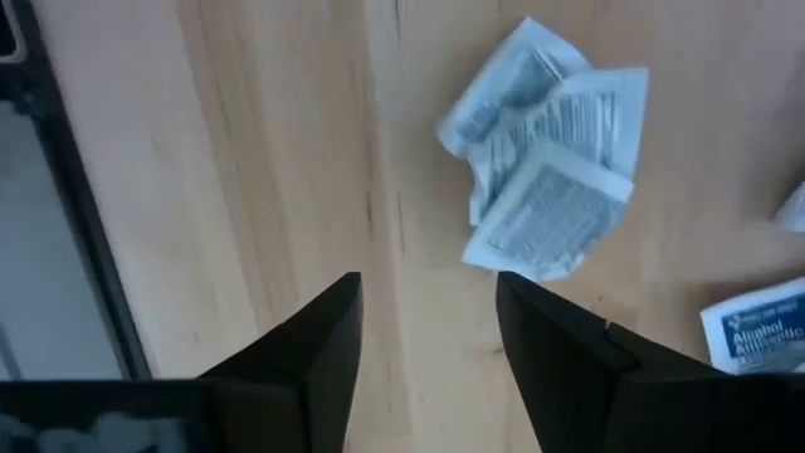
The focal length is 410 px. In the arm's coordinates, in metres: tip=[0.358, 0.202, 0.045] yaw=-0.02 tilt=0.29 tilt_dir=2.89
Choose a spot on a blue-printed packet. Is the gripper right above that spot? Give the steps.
Blue-printed packet: pixel (756, 321)
Going straight down, the gripper lands at: (461, 248)
Gap right in the image ≈ 0.098 m
Gap up in the image ≈ -0.021 m
Image right, in the arm's axes = (cos(yaw), sin(yaw)) = (cos(-0.02), sin(-0.02)) = (1.000, -0.020)
Image up, in the arm's axes = (-sin(yaw), cos(yaw)) = (0.020, 1.000)
Move = gap right · image right + gap up · image up = 0.098 · (1.000, -0.020) + (-0.021) · (0.020, 1.000) = (0.098, -0.023) m
Goal = tip + move = (0.358, 0.202) + (0.098, -0.023) = (0.456, 0.179) m
Distance to move = √(0.098² + (-0.023)²) = 0.101 m
Lined up (within 0.02 m)? 0.101 ≥ 0.02, so no
